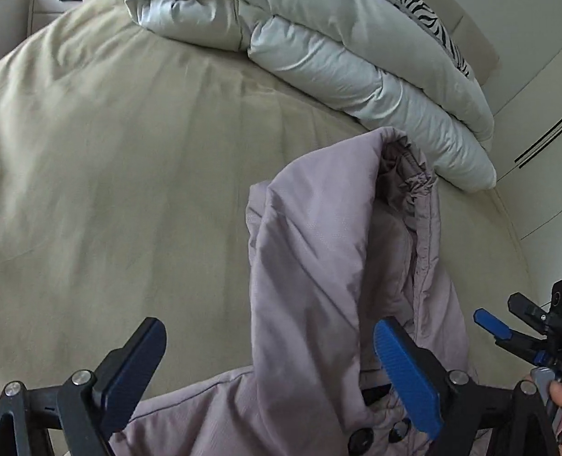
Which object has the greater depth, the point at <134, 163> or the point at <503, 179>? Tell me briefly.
The point at <503, 179>.
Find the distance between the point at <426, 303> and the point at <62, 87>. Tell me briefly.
About 18 inches apart.
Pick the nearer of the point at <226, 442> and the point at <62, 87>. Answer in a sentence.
The point at <226, 442> is the nearer one.
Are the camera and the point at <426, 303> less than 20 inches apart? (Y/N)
Y.
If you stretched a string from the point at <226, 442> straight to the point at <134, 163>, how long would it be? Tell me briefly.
9 inches or so.
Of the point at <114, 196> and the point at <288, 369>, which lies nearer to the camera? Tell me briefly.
The point at <288, 369>, it seems.
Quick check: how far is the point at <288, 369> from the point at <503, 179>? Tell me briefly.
Somewhere around 85 inches.
